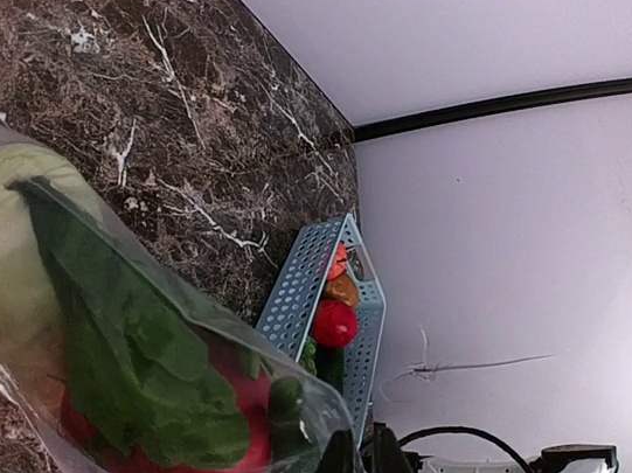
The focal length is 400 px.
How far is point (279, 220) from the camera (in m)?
0.57
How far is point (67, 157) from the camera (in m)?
0.26
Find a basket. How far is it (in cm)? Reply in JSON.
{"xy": [285, 321], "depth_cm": 45.3}
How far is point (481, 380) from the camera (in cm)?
80.4
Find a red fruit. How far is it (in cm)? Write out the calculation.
Pixel: (334, 324)
Edge pixels: (330, 346), (341, 302)
Apparent size = √((341 - 330)² + (346 - 302)²) = 45 px
True size ≈ 6.4 cm
Distance from the camera = focal length · true size / apparent size = 400 · 6.4 / 45 = 56.9 cm
